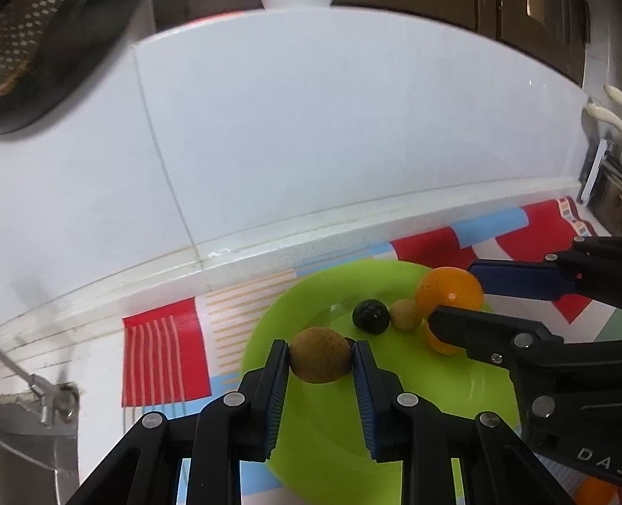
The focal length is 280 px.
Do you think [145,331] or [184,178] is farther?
[145,331]

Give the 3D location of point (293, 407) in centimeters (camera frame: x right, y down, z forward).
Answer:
(-1.3, 10.7, 17.1)

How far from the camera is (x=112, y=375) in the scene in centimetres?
20.3

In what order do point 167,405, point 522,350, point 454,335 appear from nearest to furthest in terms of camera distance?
1. point 522,350
2. point 454,335
3. point 167,405

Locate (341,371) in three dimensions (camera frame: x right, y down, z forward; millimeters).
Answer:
(12, 48, 105)

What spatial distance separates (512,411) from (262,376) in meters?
0.184

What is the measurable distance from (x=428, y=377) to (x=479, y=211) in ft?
0.757

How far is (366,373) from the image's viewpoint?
88mm

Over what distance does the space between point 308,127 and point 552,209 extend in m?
0.426

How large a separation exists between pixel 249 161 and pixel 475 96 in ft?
0.781

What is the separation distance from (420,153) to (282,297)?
0.193m

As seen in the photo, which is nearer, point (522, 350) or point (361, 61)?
point (522, 350)

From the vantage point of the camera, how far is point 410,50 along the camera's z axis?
17.7 cm

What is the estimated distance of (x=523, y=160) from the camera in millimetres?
295

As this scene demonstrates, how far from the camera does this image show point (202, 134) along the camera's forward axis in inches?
7.16

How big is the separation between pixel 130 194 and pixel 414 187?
0.272m

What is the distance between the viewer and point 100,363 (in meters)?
0.213

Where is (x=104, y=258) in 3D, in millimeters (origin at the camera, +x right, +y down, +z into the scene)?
(-197, 0, 209)

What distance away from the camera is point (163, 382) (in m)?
0.192

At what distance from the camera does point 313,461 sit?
13.8 centimetres

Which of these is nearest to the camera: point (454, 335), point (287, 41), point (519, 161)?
point (454, 335)

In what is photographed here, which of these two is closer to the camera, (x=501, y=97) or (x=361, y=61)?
(x=361, y=61)

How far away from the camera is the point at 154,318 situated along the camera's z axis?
234 millimetres
